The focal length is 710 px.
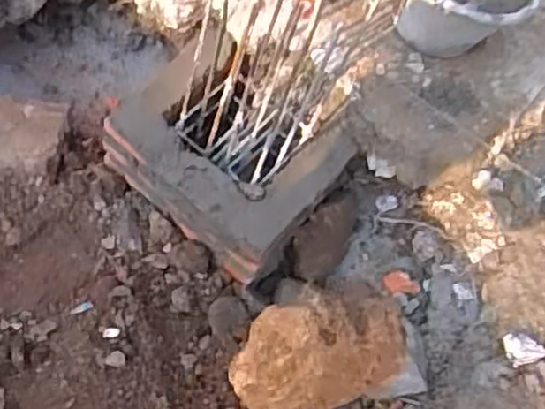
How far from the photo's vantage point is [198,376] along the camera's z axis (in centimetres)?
132.7

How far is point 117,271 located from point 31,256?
0.171 meters

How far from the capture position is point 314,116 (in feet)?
4.674

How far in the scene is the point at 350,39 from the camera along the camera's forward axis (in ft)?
4.614

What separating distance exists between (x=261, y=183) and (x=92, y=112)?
49.7cm

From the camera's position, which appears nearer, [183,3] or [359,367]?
[359,367]

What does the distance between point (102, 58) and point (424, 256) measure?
87.5cm

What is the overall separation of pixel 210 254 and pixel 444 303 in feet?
1.572

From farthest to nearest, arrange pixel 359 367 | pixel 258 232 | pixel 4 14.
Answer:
pixel 4 14 → pixel 258 232 → pixel 359 367

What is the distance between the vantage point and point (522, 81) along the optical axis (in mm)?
1403

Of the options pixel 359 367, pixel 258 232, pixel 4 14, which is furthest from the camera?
pixel 4 14

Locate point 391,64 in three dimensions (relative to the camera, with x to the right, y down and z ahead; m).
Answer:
(0.232, -0.274, 1.398)

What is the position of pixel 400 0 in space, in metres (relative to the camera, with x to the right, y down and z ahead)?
(0.240, -0.384, 1.347)

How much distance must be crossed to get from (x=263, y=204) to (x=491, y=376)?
0.501 meters

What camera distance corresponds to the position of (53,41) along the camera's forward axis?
1.657 metres

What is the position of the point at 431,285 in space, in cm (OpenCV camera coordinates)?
(32.9, 16.8, 149.0)

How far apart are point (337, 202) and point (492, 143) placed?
1.056 ft

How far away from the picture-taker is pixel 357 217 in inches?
61.37

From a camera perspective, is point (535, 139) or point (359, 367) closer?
point (359, 367)

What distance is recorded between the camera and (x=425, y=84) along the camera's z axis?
1386 millimetres

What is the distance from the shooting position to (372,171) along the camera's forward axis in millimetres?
1432

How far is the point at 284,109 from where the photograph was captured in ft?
4.701

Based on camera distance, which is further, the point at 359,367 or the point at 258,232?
the point at 258,232
